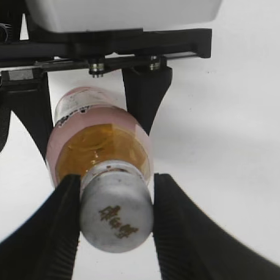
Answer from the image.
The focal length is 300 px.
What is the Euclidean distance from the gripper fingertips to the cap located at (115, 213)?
0.4 inches
